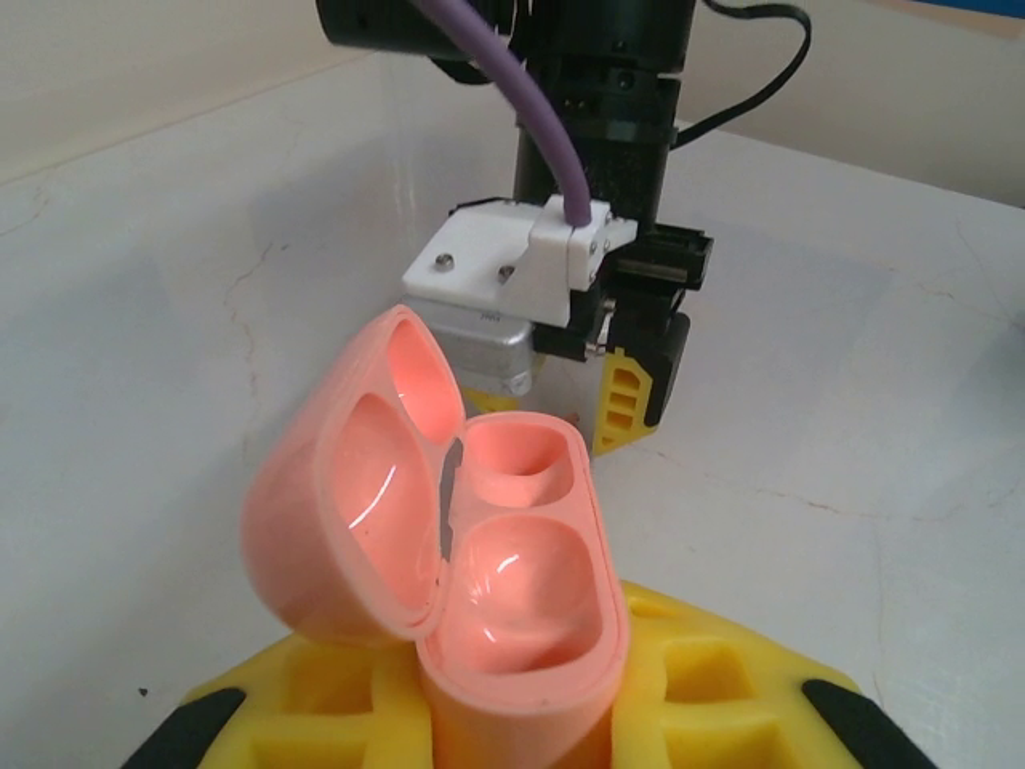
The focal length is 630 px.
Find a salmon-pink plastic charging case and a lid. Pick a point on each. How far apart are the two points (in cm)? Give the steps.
Salmon-pink plastic charging case: at (518, 625), depth: about 7.1 cm
Lid: at (357, 545), depth: about 5.7 cm
Gap in the image plane: about 1.9 cm
Depth gap = 7.1 - 5.7 = 1.4 cm
Straight-line distance = sqrt(gap in the image plane^2 + depth gap^2) = sqrt(1.9^2 + 1.4^2) = 2.4 cm
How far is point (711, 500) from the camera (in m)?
0.29
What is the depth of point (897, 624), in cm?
25.1
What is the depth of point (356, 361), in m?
0.08
